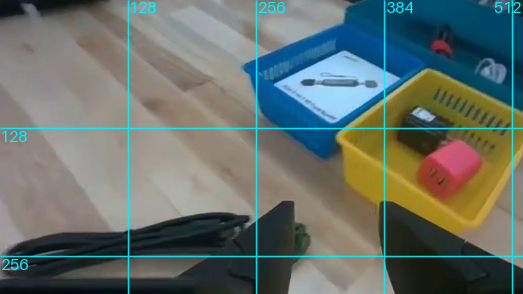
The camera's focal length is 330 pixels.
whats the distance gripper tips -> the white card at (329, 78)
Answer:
248 mm
